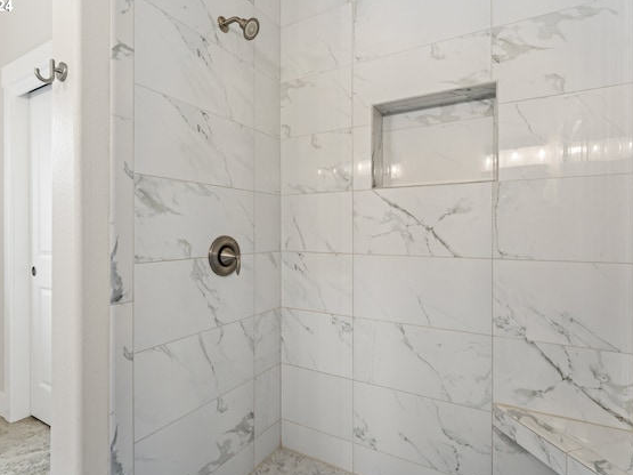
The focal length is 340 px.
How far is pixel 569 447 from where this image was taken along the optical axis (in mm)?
1016

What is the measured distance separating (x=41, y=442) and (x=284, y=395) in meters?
1.41

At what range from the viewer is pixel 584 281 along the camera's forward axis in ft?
3.64

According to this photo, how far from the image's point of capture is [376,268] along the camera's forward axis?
148 centimetres

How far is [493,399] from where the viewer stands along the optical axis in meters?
1.24

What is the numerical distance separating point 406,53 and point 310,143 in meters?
0.56

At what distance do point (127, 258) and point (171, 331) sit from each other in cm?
31

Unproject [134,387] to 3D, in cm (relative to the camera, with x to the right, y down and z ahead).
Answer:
(-57, 47, 108)

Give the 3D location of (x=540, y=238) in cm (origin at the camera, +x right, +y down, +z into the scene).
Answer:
(79, 0, 117)

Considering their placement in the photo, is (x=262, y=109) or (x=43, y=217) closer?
(x=262, y=109)

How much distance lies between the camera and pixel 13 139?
83.6 inches

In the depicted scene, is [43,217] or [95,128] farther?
[43,217]

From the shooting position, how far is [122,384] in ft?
3.45

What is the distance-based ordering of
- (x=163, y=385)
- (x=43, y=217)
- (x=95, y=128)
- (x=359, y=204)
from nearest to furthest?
(x=95, y=128) < (x=163, y=385) < (x=359, y=204) < (x=43, y=217)

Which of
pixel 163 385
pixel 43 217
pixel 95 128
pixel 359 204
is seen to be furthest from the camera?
pixel 43 217

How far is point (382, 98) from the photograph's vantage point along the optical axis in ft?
4.82

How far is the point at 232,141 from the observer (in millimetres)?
1457

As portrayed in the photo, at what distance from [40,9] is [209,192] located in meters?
1.60

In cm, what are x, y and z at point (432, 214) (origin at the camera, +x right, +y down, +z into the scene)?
(47, -9, 136)

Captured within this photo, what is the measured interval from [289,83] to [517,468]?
1891 millimetres

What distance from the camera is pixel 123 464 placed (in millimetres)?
1052

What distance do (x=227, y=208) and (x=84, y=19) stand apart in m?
0.72
